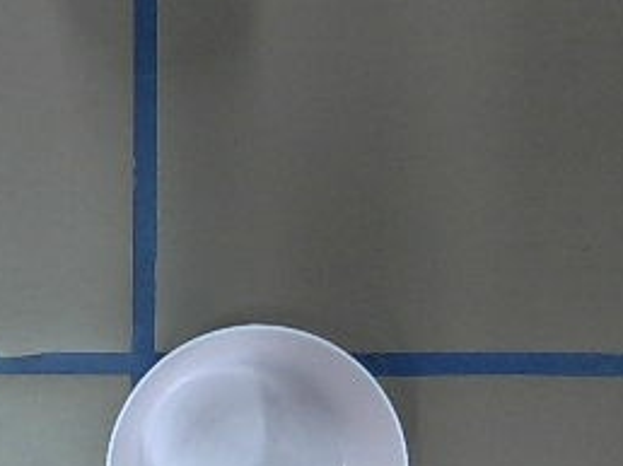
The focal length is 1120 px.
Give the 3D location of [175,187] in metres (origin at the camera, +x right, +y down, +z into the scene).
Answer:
(-0.058, -0.020, 0.481)

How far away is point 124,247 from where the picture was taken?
0.48m

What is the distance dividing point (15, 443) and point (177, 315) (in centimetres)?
8.9

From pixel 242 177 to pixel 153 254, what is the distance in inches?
1.98

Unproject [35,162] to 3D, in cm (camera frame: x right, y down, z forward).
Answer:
(-11.7, -3.1, 47.3)

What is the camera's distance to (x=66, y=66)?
0.48 m

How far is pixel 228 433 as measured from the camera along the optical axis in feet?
1.56

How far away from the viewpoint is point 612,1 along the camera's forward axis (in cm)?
51.3

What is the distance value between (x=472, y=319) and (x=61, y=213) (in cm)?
18.2

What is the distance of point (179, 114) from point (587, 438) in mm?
225

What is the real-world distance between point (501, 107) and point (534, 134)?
0.02 metres

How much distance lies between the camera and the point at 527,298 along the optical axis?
501mm

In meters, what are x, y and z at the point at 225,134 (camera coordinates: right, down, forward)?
(-0.037, -0.042, 0.486)

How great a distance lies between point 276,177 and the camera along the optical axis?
488 millimetres

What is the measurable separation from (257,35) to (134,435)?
0.582 ft

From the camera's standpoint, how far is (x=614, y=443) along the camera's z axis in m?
0.50

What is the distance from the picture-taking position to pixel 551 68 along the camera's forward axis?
1.666ft

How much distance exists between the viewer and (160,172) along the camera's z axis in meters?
0.48
